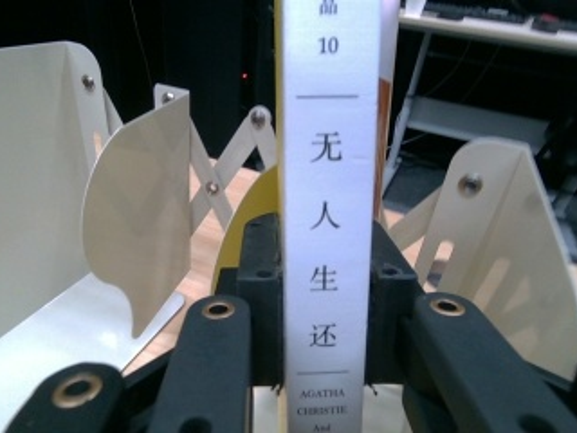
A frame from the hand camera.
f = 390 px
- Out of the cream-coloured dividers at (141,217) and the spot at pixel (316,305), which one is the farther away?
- the cream-coloured dividers at (141,217)
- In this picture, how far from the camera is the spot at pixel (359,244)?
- 6.7 centimeters
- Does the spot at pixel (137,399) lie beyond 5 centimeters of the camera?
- yes
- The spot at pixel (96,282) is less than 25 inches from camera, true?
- yes
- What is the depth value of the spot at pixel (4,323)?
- 24.8 centimeters
